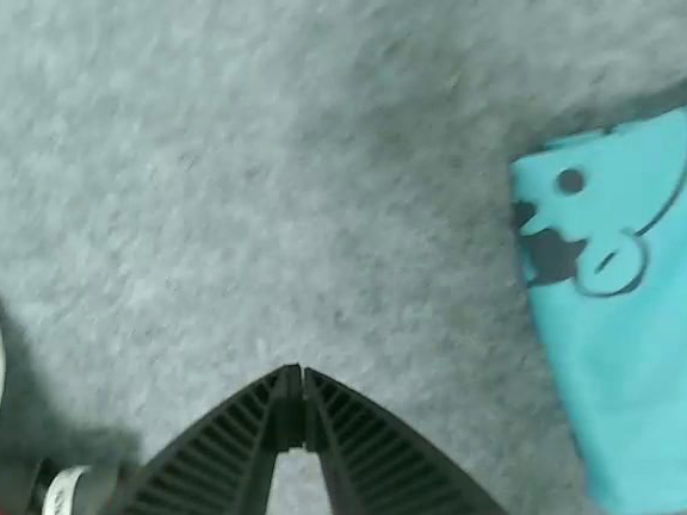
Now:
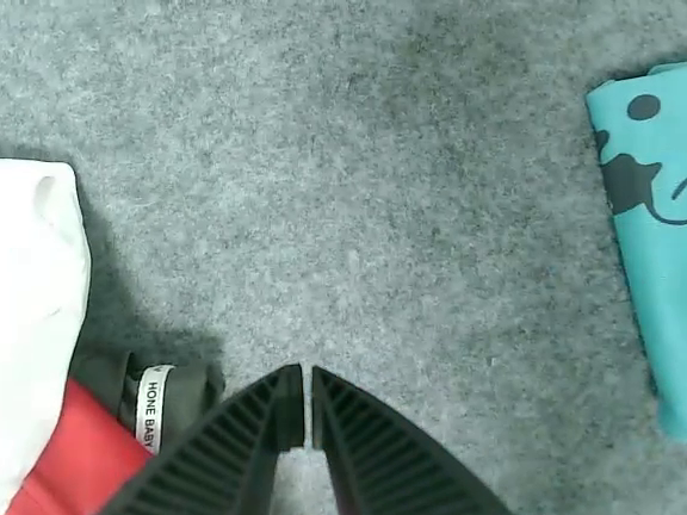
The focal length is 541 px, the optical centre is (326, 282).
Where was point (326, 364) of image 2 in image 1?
hidden
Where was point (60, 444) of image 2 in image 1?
out of view
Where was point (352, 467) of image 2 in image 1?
on the gripper
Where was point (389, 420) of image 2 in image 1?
on the gripper
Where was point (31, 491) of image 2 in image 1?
out of view
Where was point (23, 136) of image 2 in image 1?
out of view
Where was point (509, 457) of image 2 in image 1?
out of view
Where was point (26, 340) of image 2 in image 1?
out of view
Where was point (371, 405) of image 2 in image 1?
on the gripper
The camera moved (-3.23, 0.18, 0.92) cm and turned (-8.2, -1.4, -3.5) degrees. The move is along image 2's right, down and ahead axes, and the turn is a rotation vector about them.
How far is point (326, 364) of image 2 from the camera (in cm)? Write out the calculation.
Match in image 1: hidden, so can't triangulate
Depth ≈ 23.5 cm
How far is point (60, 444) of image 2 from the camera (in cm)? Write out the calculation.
Match in image 1: out of view, so can't triangulate
Depth ≈ 18.3 cm
